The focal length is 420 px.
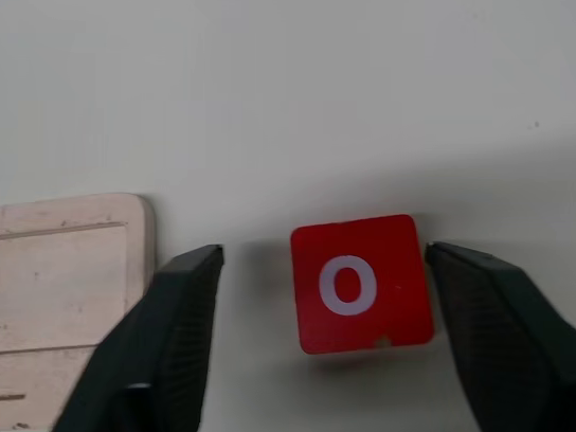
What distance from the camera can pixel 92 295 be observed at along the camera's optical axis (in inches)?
4.61

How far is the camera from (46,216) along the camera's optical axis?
0.124 metres

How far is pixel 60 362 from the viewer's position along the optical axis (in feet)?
0.367

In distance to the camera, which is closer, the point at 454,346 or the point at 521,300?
the point at 521,300

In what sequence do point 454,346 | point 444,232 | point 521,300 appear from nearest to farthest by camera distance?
point 521,300 → point 454,346 → point 444,232

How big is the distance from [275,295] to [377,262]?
0.101 ft

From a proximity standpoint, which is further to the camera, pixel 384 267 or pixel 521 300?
pixel 384 267

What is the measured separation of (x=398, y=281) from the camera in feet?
0.333

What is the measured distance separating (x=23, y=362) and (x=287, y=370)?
0.238ft

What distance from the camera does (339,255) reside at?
0.105 meters

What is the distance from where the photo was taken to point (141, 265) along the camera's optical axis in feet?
0.386

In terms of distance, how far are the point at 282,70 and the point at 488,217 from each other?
79 millimetres

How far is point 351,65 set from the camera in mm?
137

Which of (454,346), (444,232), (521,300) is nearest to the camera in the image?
(521,300)

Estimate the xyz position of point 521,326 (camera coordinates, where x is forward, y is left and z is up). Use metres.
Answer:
(0.066, -0.037, -0.017)

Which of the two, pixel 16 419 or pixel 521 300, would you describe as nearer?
pixel 521 300

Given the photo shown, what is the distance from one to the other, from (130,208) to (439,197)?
9.0cm

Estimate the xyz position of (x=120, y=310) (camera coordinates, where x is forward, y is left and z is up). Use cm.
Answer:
(11.5, 4.6, -2.6)

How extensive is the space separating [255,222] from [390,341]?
50 millimetres

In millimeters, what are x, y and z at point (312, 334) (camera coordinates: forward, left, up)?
(100, -6, -28)

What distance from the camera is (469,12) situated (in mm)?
139

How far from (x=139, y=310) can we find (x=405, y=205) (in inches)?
3.15

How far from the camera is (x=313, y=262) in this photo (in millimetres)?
105
